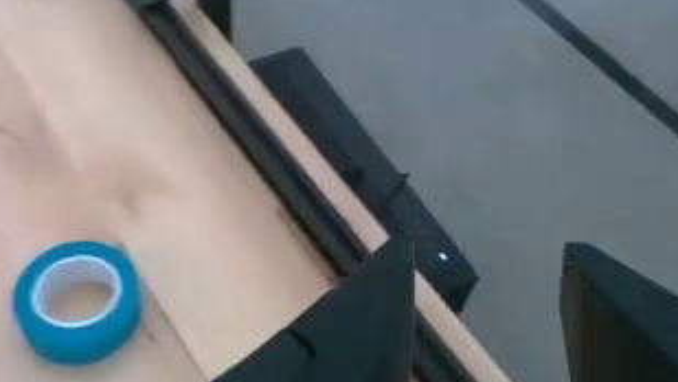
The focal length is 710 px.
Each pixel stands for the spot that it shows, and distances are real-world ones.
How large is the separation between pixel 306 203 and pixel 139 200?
0.103 metres

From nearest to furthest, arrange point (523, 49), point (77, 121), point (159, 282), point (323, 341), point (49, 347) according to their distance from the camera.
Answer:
point (323, 341), point (49, 347), point (159, 282), point (77, 121), point (523, 49)

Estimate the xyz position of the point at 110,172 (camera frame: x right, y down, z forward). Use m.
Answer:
(-0.143, -0.013, 0.472)

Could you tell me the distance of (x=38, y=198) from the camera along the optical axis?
454 mm

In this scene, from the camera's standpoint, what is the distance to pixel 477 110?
1.784 meters

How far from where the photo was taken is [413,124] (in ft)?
5.678

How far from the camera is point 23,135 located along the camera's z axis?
48.3 cm

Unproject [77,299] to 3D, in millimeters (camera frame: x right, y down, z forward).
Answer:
(-140, 58, 410)

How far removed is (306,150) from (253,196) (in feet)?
0.166

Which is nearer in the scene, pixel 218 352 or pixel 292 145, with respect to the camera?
pixel 218 352

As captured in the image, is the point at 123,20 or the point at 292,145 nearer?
the point at 292,145

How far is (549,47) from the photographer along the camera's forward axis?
1.978m

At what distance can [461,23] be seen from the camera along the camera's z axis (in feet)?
6.553

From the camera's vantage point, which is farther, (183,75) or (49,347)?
(183,75)

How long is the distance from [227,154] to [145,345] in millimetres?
141

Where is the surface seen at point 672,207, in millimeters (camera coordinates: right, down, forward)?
(812, 41, 1658)

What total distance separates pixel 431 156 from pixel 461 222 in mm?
193

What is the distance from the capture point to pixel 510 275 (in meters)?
1.493

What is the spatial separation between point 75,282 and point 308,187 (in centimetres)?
14.3

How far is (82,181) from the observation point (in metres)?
0.465

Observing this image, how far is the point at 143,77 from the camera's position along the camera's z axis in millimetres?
525

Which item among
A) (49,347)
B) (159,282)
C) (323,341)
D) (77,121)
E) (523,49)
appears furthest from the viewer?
(523,49)

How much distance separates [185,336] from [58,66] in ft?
0.752
